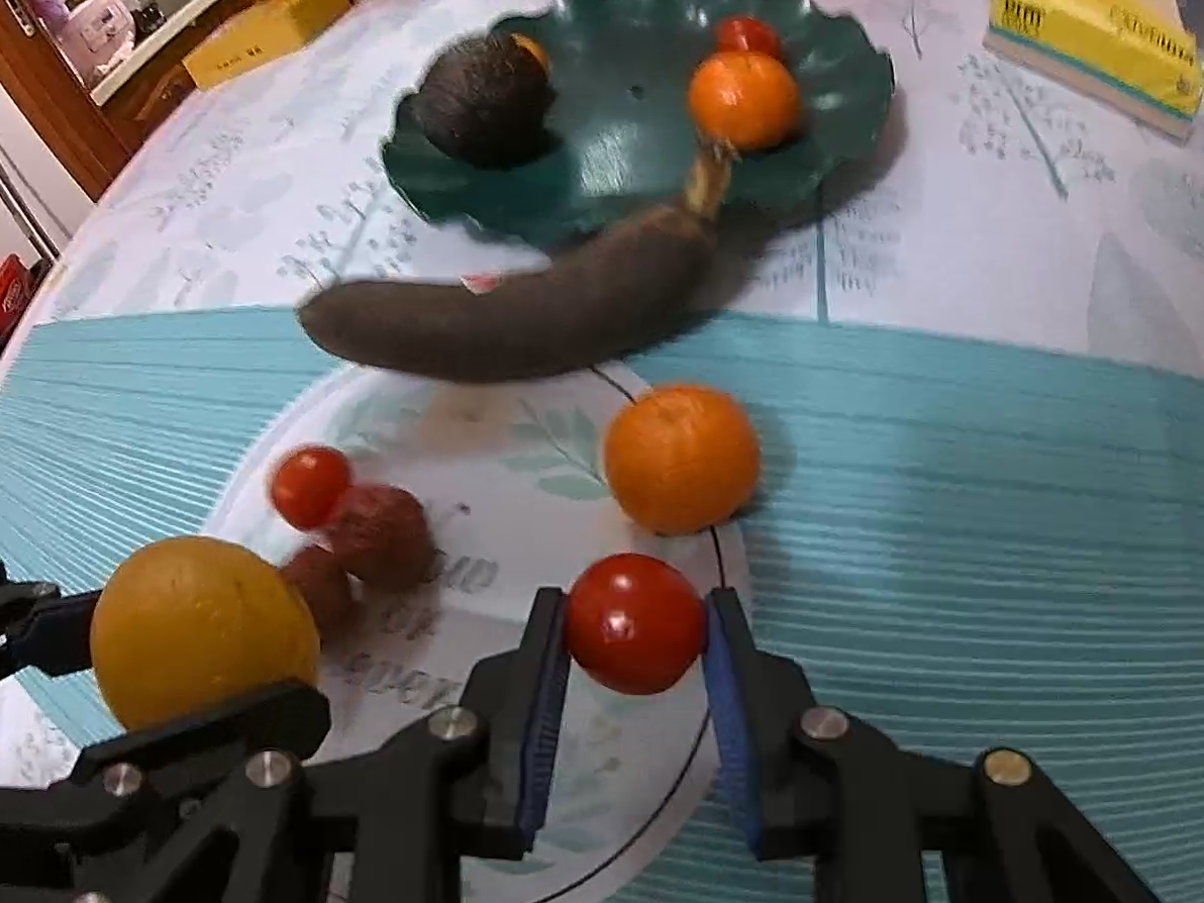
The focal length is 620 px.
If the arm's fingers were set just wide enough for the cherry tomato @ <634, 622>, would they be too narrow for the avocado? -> Yes.
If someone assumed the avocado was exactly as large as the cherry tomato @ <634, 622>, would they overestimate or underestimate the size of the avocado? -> Underestimate.
